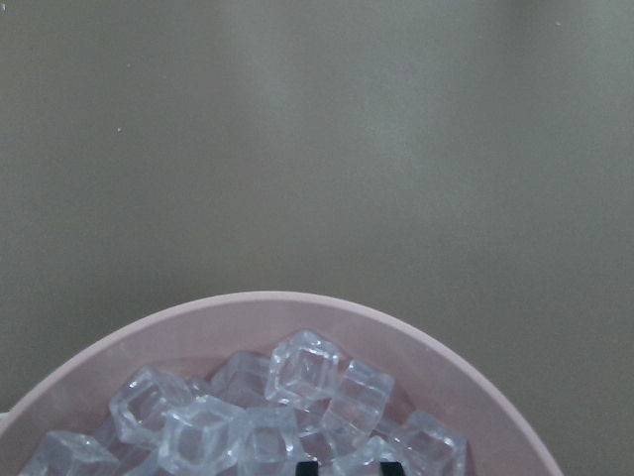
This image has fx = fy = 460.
Which of the spot at pixel <133, 202> and the spot at pixel <451, 48> is at the front, depth-wise?
A: the spot at pixel <451, 48>
B: the spot at pixel <133, 202>
-> B
Does the spot at pixel <163, 320> sit beyond the 30 cm mark from the camera?
A: No
B: Yes
-> A
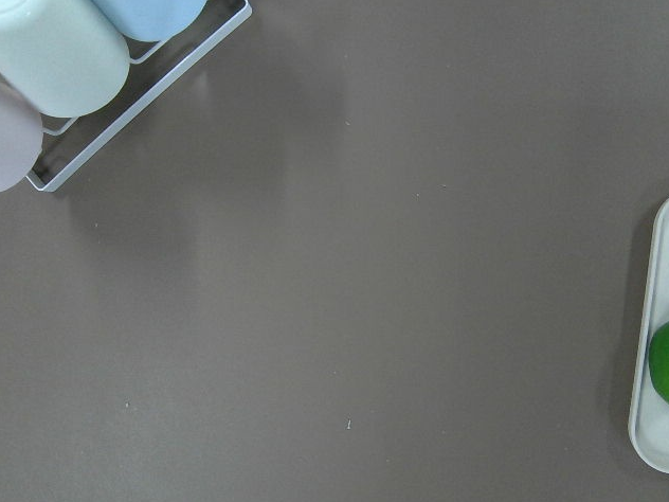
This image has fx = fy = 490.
Does the spot at pixel <71, 195> sit beyond the 18 cm mark from the camera?
A: No
B: Yes
-> B
